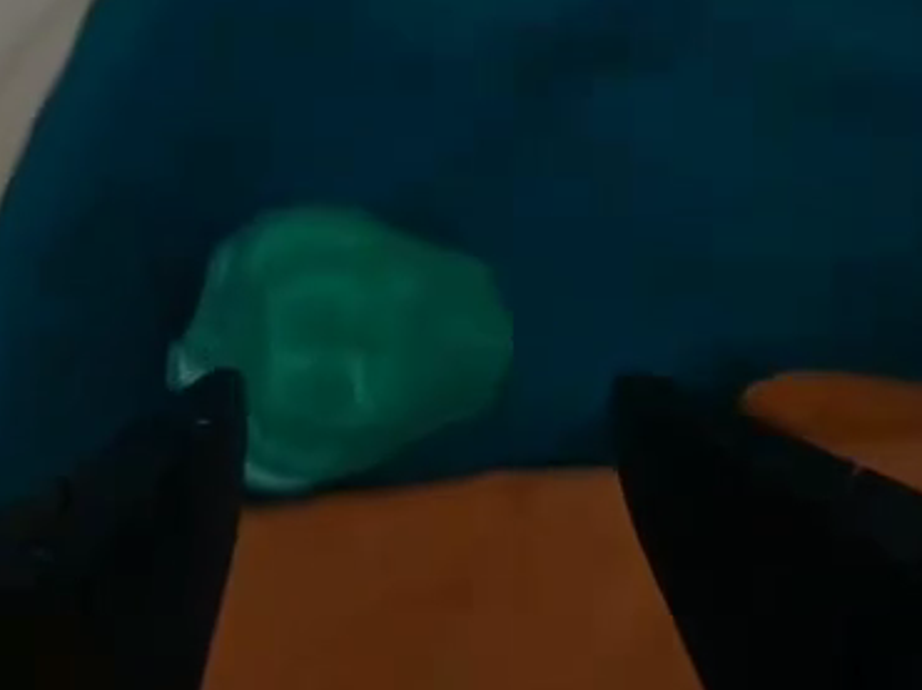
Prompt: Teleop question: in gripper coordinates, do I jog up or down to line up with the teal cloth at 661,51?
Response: Go up.

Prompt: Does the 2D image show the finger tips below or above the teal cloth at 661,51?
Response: In the 2D image, the finger tips are below the teal cloth at 661,51.

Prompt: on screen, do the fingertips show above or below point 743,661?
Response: In the photo, the fingertips are above point 743,661.

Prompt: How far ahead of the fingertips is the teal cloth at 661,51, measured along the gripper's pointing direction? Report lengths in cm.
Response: Close to 7.7 centimetres.

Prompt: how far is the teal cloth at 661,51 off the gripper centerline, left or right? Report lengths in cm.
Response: About 5.3 centimetres right.

